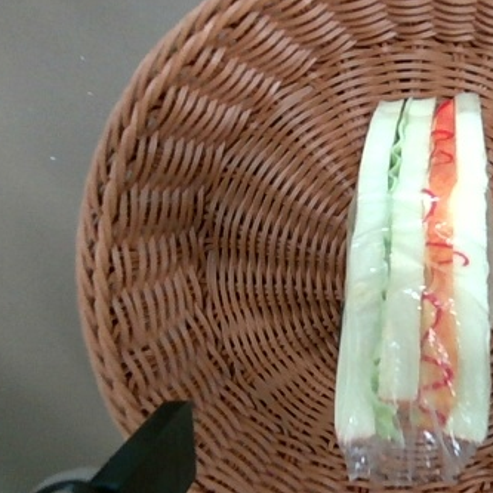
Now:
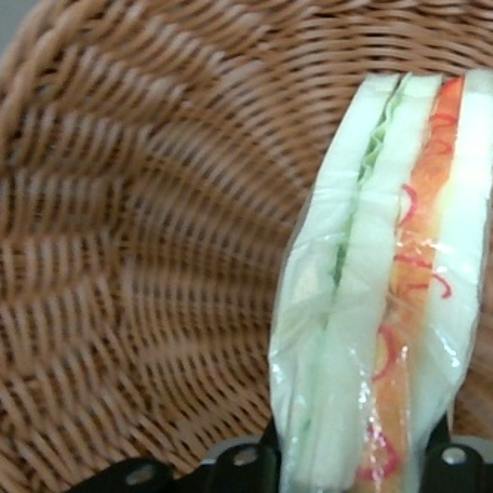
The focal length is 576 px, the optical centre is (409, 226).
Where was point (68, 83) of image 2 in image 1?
[168, 116]
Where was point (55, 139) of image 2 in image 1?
[158, 160]
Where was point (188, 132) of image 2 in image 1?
[255, 147]
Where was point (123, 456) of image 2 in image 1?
[217, 410]
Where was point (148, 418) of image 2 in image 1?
[232, 381]
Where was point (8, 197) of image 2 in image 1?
[126, 206]
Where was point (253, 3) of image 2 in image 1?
[306, 42]
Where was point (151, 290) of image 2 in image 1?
[231, 277]
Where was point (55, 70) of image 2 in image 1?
[159, 106]
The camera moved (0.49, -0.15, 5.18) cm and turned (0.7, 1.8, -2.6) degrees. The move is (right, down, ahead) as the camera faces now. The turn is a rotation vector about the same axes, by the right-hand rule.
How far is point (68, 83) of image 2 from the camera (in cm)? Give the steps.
Match in image 1: (168, 116)
Lens distortion: small
With the camera's turn undone = (168, 116) rotated by (-0.7, -1.8, 2.6) degrees = (152, 110)
Disparity in x = 152 − 68 = 84 px
Pixels from centre = 152 − 409 = -257 px
Depth = (focal length × move right − pixels from centre × move ahead) ÷ disparity = (576 × 0.49 − (-257) × 5.18) ÷ 84 = (282.24 − (-1331.26)) ÷ 84 = 1613.5 ÷ 84 = 19.2 cm
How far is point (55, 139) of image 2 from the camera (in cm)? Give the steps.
Match in image 1: (158, 160)
Lens distortion: small
With the camera's turn undone = (158, 160) rotated by (-0.7, -1.8, 2.6) degrees = (140, 154)
Disparity in x = 140 − 55 = 85 px
Pixels from centre = 140 − 409 = -269 px
Depth = (focal length × move right − pixels from centre × move ahead) ÷ disparity = (576 × 0.49 − (-269) × 5.18) ÷ 85 = (282.24 − (-1393.42)) ÷ 85 = 1675.66 ÷ 85 = 19.7 cm
